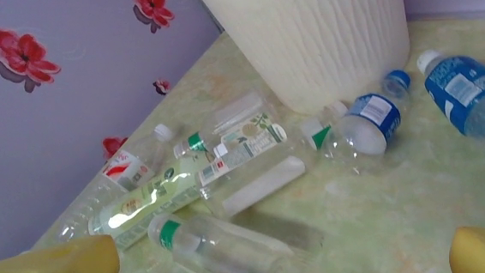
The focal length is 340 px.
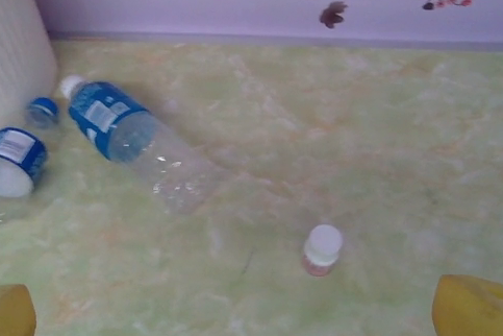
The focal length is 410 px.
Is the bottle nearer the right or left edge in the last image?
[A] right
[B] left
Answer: [B]
